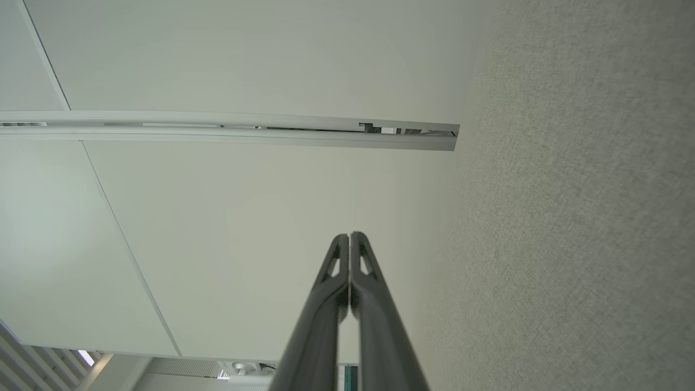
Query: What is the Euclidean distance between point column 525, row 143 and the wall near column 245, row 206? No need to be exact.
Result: Estimated: 65 cm.
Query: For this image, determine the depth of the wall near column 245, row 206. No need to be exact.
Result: 72 cm or so.
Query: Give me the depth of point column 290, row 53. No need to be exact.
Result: Roughly 57 cm from the viewpoint.
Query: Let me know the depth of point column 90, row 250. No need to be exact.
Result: Close to 77 cm.
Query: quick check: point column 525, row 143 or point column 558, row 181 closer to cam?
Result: Point column 558, row 181 is closest.
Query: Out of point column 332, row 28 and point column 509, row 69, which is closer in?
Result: Looks like point column 509, row 69.
